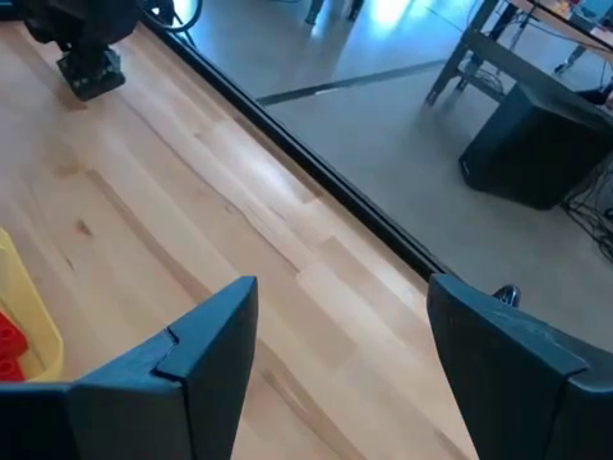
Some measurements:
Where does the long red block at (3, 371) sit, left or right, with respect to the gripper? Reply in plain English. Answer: To center on the long red block at (3, 371), the arm must translate left.
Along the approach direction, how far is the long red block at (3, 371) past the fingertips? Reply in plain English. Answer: For the fingertips to be even with the long red block at (3, 371), the arm must advance 12.1 cm.
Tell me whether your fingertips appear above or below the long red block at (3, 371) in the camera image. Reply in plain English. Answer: In the camera image, the fingertips are above the long red block at (3, 371).
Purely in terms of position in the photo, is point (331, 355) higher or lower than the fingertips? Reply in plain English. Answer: Point (331, 355) is lower in the photo.
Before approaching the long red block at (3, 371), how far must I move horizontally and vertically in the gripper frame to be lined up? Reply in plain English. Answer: The in-plane displacement from the gripper axis to the long red block at (3, 371) amounts to 21.1 cm to the left and 12.4 cm down.
